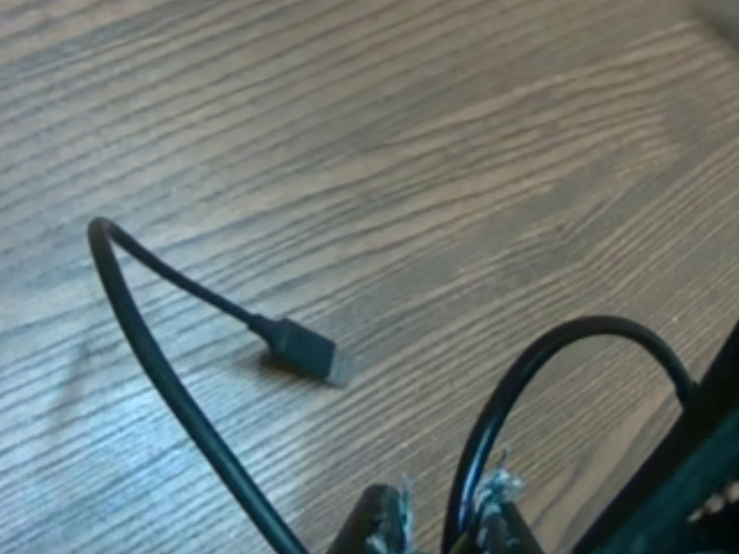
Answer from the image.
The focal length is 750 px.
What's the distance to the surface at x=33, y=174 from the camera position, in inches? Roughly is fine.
Maybe 11 inches.
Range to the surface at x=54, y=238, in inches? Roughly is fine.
Estimated at 11 inches.
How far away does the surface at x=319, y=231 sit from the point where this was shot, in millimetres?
315 millimetres.
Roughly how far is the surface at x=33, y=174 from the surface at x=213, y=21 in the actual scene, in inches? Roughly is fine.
Around 4 inches, point to point.
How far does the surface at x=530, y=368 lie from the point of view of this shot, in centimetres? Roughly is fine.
It's about 32 centimetres away.
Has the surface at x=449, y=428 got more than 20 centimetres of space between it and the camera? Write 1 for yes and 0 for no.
1
